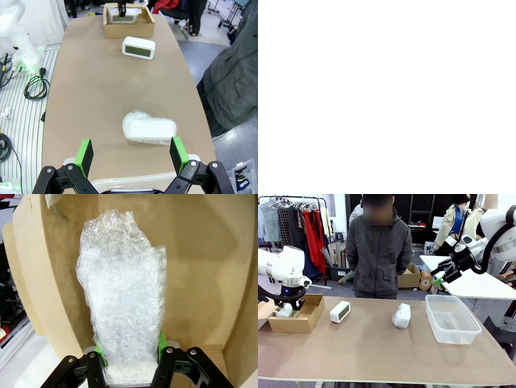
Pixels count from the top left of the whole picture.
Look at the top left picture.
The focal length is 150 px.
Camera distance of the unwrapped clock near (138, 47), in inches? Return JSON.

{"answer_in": 22.6}

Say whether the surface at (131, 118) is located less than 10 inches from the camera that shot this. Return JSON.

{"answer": false}

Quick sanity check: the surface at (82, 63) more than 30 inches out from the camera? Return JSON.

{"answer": false}

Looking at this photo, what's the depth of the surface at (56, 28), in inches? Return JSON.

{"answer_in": 63.8}

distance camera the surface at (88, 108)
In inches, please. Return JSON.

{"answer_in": 19.8}

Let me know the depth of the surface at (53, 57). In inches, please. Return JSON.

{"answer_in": 31.5}

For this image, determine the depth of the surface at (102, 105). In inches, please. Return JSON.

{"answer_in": 20.1}

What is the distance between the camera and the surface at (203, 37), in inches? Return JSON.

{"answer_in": 88.7}

